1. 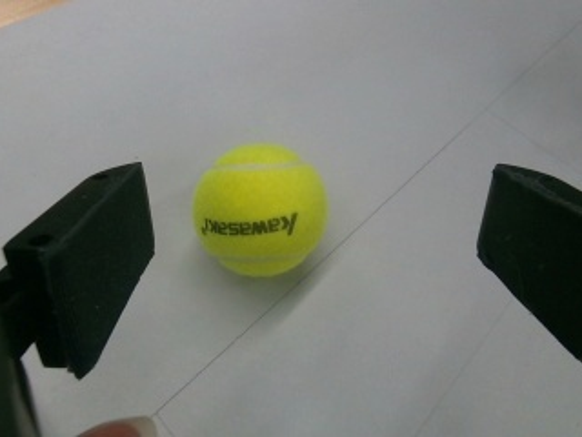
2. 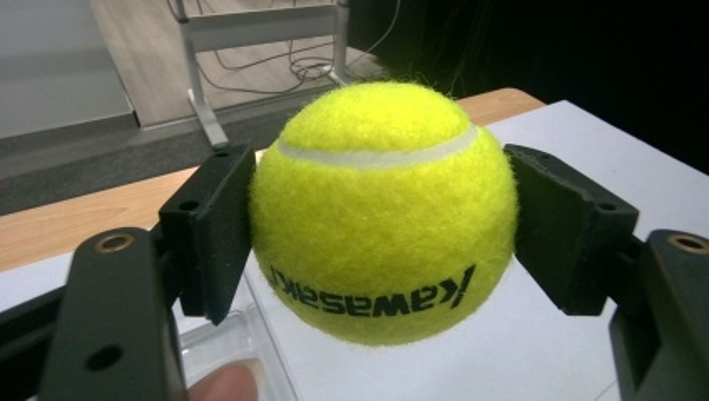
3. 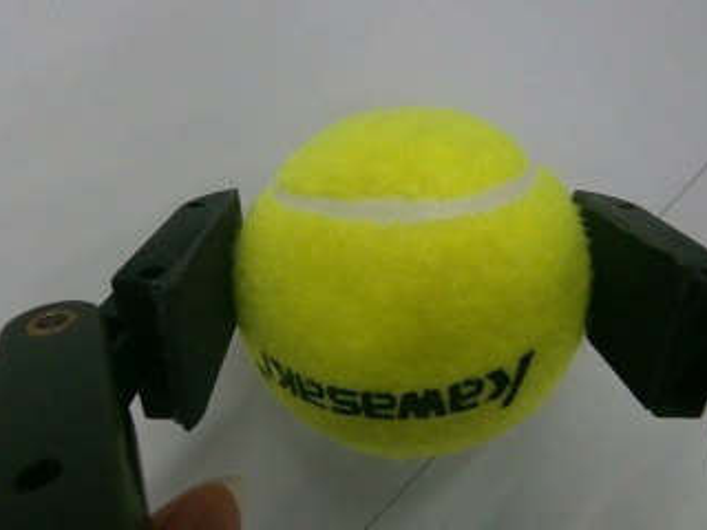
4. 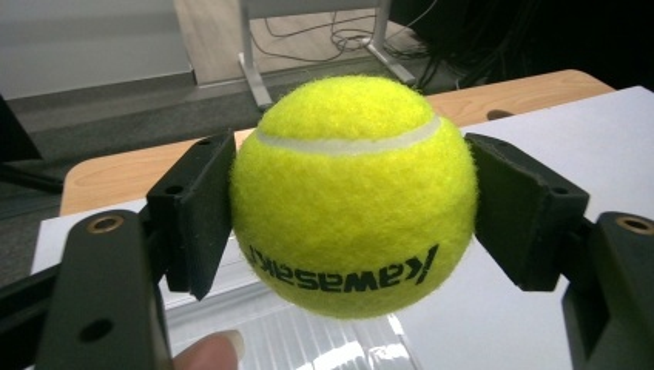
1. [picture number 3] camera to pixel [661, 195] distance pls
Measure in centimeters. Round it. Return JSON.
{"estimate_cm": 14}
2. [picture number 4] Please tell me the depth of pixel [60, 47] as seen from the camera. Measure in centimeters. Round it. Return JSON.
{"estimate_cm": 132}
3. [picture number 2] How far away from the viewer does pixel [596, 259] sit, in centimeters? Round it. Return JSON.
{"estimate_cm": 8}
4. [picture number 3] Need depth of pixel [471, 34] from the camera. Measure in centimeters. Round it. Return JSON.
{"estimate_cm": 15}
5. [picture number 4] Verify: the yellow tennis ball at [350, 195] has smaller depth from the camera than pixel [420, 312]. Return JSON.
{"estimate": true}
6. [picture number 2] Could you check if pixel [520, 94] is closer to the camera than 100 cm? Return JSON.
{"estimate": true}
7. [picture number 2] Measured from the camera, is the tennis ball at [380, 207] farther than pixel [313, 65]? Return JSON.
{"estimate": false}
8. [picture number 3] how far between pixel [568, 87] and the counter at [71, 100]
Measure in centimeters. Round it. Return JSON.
{"estimate_cm": 15}
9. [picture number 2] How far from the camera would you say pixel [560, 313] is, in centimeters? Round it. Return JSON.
{"estimate_cm": 30}
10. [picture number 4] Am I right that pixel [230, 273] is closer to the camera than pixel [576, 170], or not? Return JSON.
{"estimate": true}
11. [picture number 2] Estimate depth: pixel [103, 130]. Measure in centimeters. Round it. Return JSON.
{"estimate_cm": 150}
